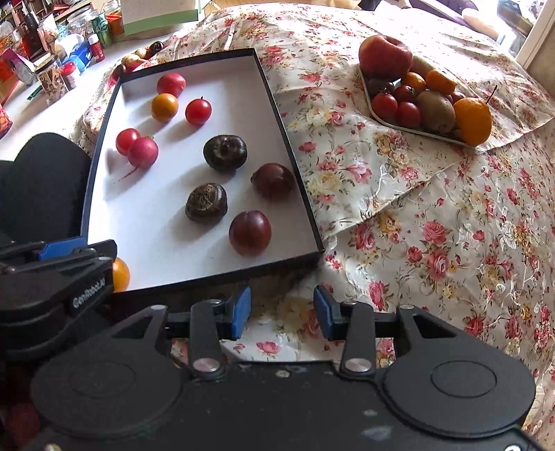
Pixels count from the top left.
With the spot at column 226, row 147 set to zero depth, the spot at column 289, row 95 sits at 5.9 cm.
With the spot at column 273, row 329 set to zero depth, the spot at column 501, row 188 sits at 4.6 cm.
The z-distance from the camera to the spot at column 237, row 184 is 26.3 cm.
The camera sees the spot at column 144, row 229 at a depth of 23.8 cm.
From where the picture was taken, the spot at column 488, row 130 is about 25.5 cm away.
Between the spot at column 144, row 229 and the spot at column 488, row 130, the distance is 44.5 cm.
